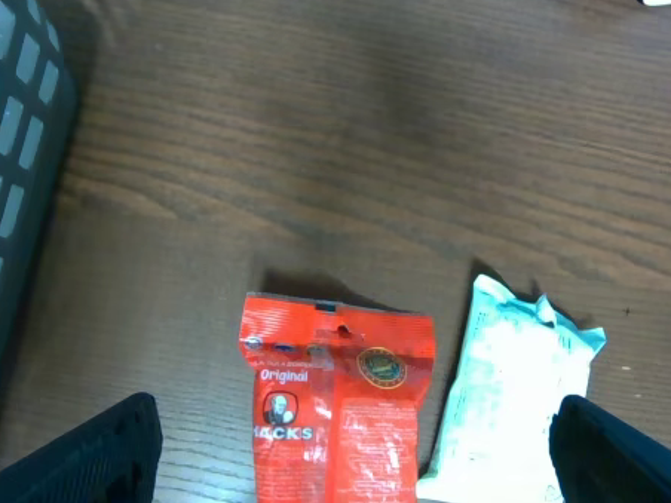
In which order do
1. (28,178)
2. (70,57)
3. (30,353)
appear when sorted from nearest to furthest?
(28,178)
(30,353)
(70,57)

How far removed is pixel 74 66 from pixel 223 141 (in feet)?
0.347

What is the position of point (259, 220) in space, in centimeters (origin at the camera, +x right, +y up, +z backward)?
(-4.7, 1.9, -29.9)

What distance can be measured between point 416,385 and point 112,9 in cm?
30.3

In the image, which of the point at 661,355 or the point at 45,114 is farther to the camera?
the point at 661,355

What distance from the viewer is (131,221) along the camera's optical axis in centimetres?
29.5

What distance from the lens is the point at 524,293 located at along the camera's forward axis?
0.299 metres

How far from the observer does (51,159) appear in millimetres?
282

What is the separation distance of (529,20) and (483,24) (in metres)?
0.034

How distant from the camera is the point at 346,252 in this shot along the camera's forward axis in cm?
29.8

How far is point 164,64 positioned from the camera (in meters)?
0.311

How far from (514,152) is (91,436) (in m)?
0.299

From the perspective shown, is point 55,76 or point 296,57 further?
point 296,57

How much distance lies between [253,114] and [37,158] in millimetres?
123

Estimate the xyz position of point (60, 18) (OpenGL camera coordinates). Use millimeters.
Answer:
(-176, 149, -312)

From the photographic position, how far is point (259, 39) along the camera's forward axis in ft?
1.040

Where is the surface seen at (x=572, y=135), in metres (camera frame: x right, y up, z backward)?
(0.159, 0.078, -0.317)

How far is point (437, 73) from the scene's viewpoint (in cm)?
32.0

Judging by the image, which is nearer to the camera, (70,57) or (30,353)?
(30,353)

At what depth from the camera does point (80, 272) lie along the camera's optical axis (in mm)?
289

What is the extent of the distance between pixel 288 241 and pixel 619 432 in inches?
9.39

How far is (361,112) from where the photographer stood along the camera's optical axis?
12.32 inches

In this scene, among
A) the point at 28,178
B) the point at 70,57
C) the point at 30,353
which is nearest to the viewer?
the point at 28,178
